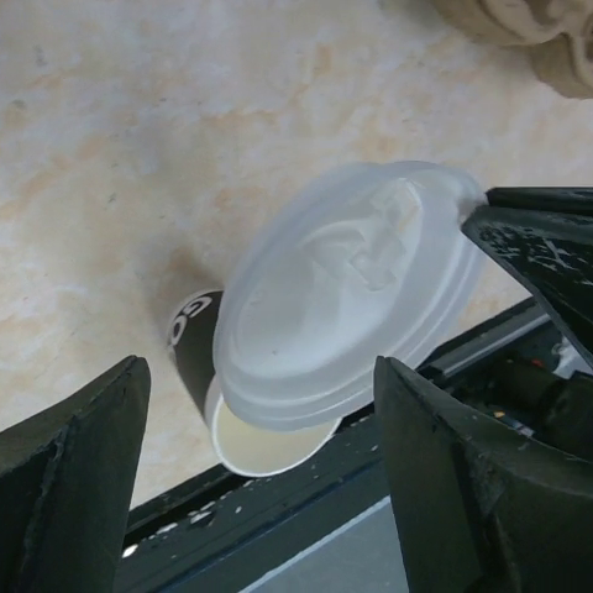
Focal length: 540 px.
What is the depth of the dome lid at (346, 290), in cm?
15.2
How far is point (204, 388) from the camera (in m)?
0.292
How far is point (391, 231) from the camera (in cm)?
15.6
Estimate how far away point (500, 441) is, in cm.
8.6
